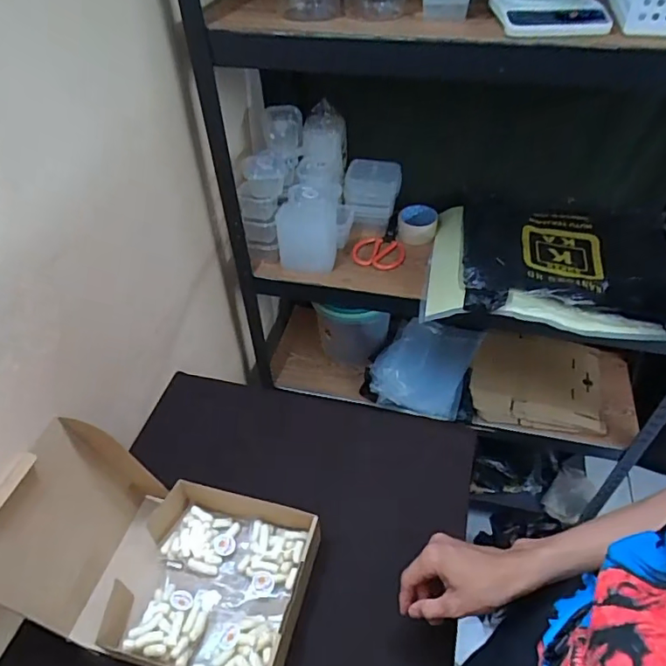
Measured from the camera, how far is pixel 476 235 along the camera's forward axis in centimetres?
101.1

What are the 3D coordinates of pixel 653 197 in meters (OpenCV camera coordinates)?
(0.640, -0.270, 1.027)

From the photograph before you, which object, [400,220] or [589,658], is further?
[400,220]

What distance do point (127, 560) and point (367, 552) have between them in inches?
13.30

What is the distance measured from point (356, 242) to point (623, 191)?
552 mm

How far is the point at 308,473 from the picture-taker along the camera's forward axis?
0.750 meters

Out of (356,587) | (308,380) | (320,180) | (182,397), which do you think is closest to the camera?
(356,587)

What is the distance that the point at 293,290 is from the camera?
1.054 meters

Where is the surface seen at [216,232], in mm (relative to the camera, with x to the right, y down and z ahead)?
(-232, -201, 1024)

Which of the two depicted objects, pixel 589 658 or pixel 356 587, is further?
pixel 356 587

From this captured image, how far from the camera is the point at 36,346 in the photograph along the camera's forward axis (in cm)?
61.7

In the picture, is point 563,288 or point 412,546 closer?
point 412,546

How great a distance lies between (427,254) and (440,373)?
28.9cm

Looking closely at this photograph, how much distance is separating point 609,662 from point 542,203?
3.062ft

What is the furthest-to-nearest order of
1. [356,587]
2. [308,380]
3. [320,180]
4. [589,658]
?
[308,380]
[320,180]
[356,587]
[589,658]

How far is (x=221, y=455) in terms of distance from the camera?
0.761 meters

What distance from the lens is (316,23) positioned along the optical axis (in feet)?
2.347

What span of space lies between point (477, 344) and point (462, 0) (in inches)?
29.90

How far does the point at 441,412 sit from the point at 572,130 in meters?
0.634

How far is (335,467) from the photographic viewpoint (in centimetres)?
76.4

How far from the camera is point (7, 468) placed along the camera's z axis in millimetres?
598

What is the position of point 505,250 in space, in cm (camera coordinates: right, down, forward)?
(33.2, -15.9, 99.0)

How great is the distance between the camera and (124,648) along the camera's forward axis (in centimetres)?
61.3
